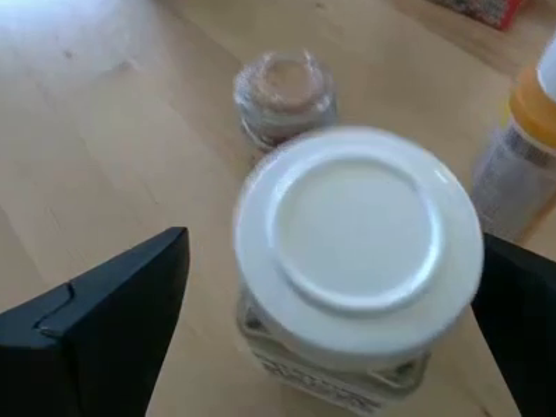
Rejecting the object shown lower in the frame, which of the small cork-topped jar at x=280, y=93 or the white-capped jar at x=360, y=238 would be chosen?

the small cork-topped jar

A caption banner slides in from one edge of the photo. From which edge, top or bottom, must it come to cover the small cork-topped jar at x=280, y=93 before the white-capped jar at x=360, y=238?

top

